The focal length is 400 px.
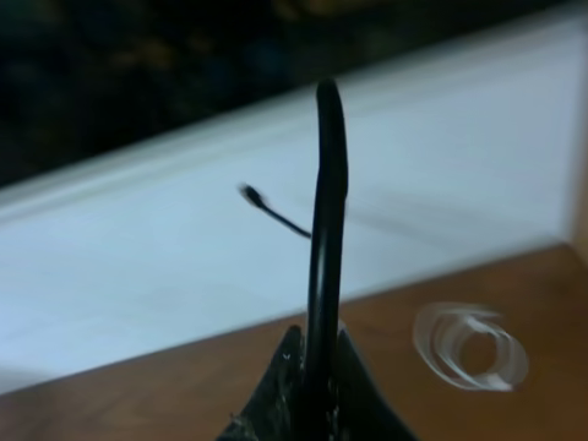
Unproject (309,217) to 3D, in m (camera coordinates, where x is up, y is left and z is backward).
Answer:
(0.005, -0.024, -0.611)

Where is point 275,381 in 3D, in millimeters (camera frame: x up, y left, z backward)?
(-29, 3, -72)

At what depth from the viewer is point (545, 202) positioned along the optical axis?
0.663 metres

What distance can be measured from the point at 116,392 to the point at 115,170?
1.422ft

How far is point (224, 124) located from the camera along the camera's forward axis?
532mm

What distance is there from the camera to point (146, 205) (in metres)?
0.555

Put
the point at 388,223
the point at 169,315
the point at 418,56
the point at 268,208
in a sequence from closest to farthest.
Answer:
1. the point at 418,56
2. the point at 268,208
3. the point at 388,223
4. the point at 169,315

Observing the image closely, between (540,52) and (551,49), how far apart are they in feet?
0.051

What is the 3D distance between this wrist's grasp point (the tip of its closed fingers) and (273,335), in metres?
0.648

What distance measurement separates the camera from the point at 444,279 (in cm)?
69.6

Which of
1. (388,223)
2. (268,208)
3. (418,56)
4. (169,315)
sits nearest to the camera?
(418,56)

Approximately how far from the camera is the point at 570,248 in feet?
2.182

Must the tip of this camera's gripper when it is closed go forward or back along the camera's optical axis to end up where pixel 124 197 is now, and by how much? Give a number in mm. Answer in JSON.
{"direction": "forward", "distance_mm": 448}

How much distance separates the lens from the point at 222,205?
57.3 cm

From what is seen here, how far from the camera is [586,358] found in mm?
535

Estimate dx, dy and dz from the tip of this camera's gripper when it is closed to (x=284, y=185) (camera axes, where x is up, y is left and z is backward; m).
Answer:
(0.084, 0.015, -0.474)

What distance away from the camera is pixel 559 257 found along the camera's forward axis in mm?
660

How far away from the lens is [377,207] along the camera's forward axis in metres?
0.619

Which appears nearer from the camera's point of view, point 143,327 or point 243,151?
point 243,151

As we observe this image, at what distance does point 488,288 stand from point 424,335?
0.456ft

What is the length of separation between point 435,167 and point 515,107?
0.133 m

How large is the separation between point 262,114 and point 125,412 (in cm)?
56.0

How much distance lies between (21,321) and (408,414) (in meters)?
0.628

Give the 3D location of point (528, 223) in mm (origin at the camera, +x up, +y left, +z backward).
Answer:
(-5, -418, -691)

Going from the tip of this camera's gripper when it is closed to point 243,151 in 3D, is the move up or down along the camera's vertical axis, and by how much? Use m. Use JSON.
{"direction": "up", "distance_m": 0.126}

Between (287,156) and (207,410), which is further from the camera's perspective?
(207,410)

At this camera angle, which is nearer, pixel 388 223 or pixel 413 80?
pixel 413 80
